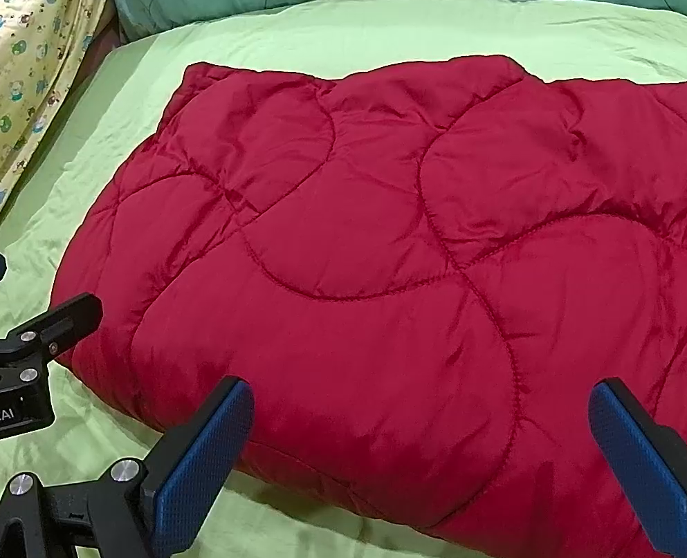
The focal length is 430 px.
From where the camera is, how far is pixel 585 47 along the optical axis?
359 millimetres

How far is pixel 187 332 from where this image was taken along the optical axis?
206 millimetres

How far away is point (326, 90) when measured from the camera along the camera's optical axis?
31.2cm

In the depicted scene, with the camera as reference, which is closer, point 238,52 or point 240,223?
point 240,223

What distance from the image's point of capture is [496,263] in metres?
0.178

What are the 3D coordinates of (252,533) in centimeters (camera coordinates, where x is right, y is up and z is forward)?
(-6.3, -15.7, 22.8)

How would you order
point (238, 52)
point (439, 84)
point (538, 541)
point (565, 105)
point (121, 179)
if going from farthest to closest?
point (238, 52) > point (121, 179) > point (439, 84) > point (565, 105) > point (538, 541)

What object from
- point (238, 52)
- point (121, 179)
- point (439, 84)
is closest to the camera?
point (439, 84)

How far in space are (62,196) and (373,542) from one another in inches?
21.80

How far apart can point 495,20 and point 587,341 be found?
0.435 m

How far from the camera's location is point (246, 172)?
0.864 ft

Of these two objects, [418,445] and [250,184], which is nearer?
[418,445]

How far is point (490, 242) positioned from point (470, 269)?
17 millimetres

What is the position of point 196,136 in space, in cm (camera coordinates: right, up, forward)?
(-11.4, 10.4, 29.6)

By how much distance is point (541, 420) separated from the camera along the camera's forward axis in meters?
0.142

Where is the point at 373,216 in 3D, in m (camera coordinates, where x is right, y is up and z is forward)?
(0.014, 0.031, 0.209)

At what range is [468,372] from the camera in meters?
0.158

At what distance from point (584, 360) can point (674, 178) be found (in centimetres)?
12.2

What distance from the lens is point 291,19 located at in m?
0.517

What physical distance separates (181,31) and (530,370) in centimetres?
74.7

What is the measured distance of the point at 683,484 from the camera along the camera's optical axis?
53mm

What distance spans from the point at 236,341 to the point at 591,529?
17.2 cm

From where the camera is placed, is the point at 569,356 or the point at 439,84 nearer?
the point at 569,356
